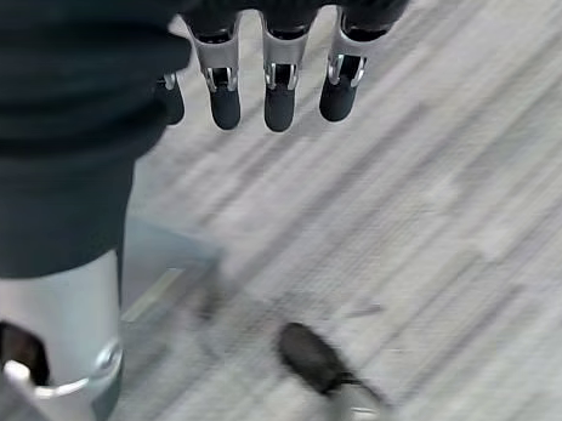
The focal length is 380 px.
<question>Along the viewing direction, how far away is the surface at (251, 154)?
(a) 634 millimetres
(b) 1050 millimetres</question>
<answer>a</answer>
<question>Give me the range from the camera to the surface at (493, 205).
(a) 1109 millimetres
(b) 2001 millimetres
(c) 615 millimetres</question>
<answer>c</answer>
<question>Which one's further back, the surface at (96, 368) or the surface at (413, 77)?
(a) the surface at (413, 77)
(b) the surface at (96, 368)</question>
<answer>a</answer>
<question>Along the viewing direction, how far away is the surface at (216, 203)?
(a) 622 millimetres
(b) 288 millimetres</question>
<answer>a</answer>
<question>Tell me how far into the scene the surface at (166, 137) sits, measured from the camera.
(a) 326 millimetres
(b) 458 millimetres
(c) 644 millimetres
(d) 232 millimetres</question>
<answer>c</answer>
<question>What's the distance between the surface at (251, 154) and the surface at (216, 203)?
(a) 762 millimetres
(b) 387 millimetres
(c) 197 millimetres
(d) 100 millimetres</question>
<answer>d</answer>
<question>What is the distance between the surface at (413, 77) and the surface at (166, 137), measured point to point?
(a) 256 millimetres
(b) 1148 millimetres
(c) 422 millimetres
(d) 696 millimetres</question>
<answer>c</answer>
